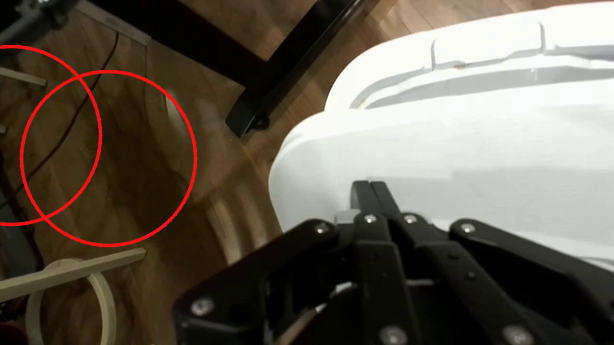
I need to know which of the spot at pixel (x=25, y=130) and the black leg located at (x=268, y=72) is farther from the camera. the spot at pixel (x=25, y=130)
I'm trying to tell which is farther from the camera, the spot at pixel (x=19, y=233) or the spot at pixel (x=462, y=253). the spot at pixel (x=19, y=233)
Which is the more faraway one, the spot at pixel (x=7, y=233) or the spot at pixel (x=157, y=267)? the spot at pixel (x=7, y=233)
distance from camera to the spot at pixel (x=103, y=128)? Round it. 1.3 meters
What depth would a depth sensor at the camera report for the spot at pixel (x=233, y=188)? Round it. 1.1 meters
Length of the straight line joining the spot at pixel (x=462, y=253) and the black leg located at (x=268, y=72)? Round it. 0.9 meters
